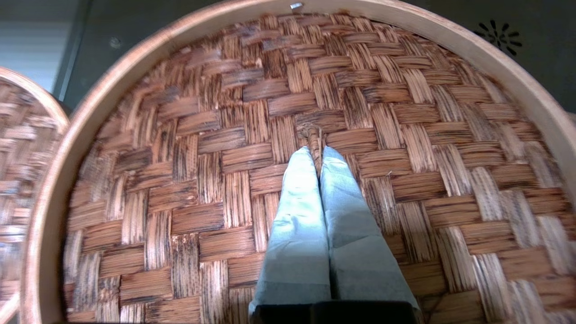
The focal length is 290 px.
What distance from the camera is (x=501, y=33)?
1.463ft
